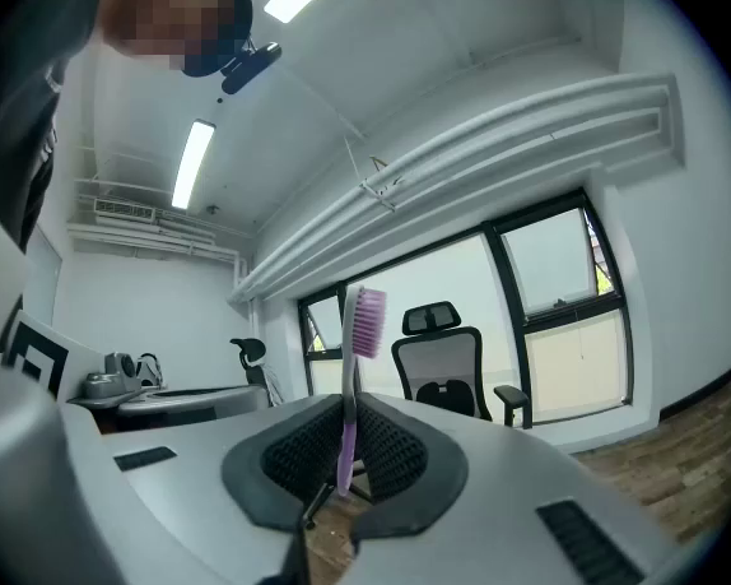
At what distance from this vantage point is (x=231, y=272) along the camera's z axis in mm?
2987

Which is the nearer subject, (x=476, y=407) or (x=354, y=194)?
(x=476, y=407)

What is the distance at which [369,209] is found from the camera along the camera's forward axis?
1.449 meters

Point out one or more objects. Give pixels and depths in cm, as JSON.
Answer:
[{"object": "lilac toothbrush", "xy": [349, 395], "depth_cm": 9.8}]

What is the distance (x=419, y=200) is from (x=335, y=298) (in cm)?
161.6

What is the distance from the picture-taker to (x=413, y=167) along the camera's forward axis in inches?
42.37

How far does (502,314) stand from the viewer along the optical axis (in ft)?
4.623

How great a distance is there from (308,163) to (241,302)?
2520 millimetres

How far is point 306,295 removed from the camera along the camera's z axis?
2751 mm

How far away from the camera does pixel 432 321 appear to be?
46.33 inches

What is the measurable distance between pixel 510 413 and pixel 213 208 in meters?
3.410

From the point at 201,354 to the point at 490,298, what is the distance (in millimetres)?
3706

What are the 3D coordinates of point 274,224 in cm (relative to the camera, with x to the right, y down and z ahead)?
(-143.6, -108.8, 276.6)

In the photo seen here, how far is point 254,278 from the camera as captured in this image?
2277 millimetres

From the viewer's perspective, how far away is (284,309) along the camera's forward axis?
269.2 centimetres

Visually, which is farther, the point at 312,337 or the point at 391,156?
the point at 312,337

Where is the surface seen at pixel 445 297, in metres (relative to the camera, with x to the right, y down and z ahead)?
(0.738, 0.045, 1.716)

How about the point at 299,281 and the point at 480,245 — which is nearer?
the point at 480,245
